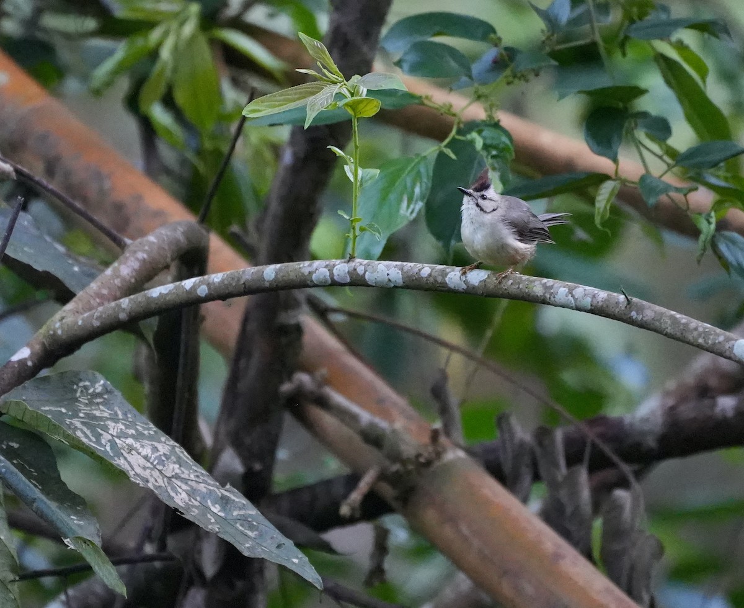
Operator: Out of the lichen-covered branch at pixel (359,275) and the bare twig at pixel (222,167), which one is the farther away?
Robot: The bare twig.
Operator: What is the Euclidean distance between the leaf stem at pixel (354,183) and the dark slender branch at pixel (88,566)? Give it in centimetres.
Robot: 49.6 cm.
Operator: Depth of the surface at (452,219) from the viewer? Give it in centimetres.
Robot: 126.3 cm.
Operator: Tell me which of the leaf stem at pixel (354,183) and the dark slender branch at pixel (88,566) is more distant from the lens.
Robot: The dark slender branch.
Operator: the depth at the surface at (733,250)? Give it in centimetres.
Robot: 115.6 cm.
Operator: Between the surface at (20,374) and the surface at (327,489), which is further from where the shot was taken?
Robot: The surface at (327,489).
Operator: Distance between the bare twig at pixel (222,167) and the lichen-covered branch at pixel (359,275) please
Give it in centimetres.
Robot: 31.2 cm.
